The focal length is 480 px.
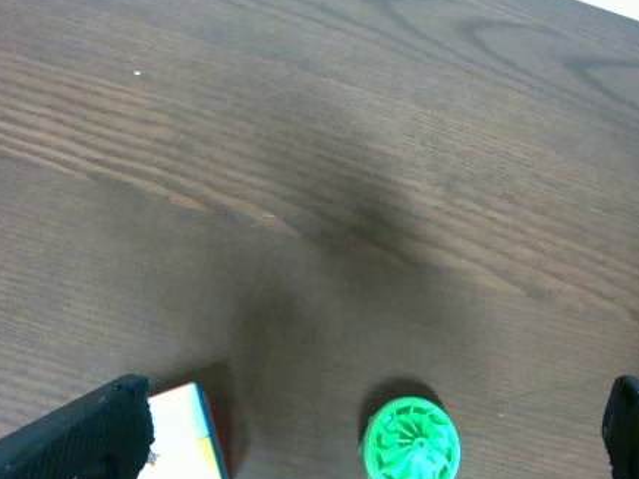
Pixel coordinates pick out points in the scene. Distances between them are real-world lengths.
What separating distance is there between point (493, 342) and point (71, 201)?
0.283 m

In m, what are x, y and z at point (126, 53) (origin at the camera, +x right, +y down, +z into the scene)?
(-0.142, -0.139, 0.369)

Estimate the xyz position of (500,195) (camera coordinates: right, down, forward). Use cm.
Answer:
(13.9, -3.4, 35.2)

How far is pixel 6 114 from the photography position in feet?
1.099

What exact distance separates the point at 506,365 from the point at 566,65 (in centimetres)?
29.9

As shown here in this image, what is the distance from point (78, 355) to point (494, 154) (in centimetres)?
31.5

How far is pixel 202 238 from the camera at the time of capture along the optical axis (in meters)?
0.313

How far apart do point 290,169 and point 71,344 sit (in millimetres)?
171

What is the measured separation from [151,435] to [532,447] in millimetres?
254

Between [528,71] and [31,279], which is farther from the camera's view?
[528,71]

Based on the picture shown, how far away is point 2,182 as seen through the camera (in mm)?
314

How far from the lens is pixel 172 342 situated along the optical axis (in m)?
0.283

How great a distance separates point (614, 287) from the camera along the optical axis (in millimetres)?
329

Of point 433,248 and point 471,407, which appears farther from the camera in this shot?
point 433,248

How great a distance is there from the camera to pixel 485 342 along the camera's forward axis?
30.2 centimetres

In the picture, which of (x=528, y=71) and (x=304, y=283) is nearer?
(x=304, y=283)

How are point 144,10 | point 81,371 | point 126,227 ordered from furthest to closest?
point 144,10
point 126,227
point 81,371

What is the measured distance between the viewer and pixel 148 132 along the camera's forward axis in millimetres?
341

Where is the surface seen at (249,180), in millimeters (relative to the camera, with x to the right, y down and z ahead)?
(-46, -40, 334)

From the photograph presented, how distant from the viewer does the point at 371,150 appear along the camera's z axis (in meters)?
0.357

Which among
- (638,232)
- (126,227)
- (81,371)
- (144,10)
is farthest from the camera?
(144,10)

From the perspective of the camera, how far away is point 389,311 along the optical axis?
0.304 m

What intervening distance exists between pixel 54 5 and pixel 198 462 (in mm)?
355
